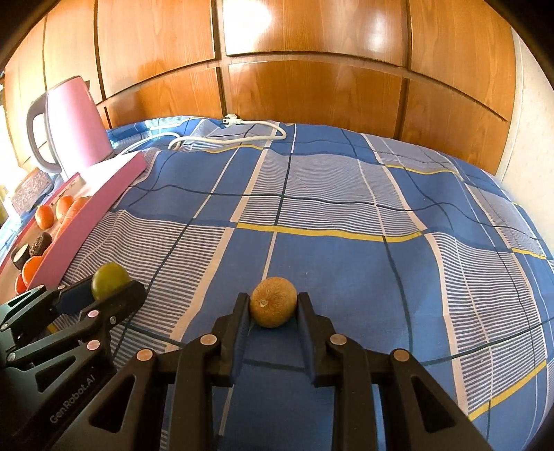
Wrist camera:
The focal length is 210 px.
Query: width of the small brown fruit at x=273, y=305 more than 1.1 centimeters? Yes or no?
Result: Yes
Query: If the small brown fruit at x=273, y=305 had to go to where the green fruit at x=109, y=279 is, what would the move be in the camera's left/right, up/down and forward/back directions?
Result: 10.7 centimeters to the left, 0.7 centimeters up, 0.5 centimeters forward
